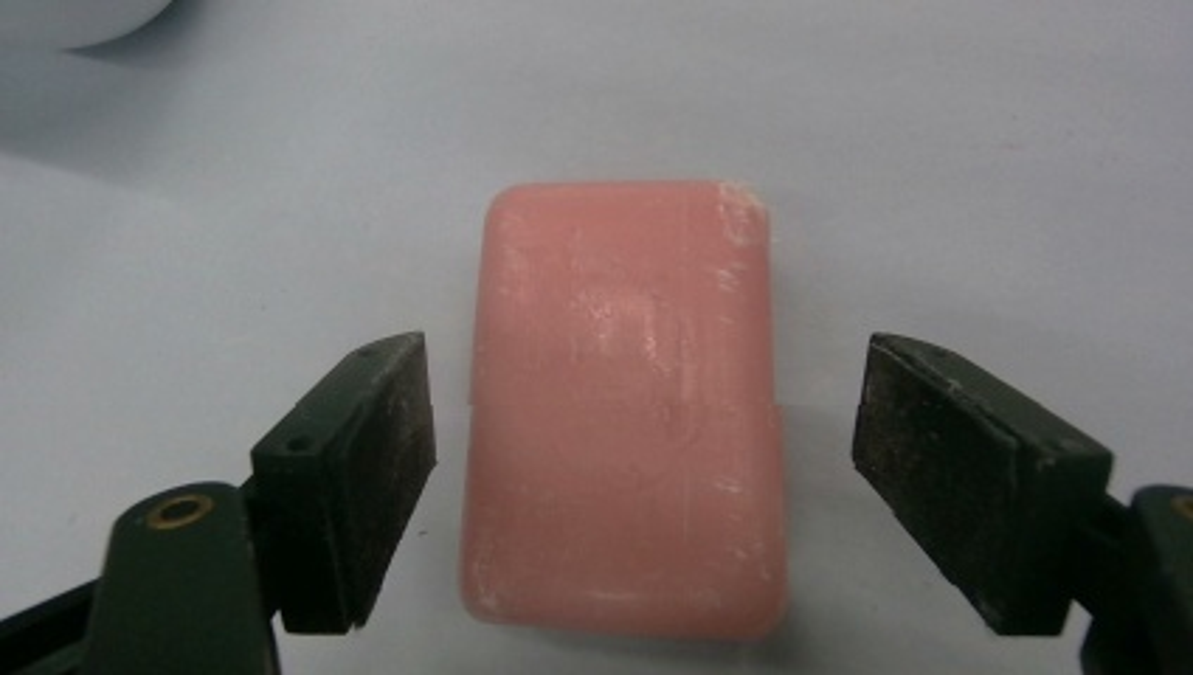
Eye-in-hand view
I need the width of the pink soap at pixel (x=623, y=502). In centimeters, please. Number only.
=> 4.9
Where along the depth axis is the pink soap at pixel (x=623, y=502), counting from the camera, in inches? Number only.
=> 3.7
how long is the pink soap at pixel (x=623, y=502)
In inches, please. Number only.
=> 2.9
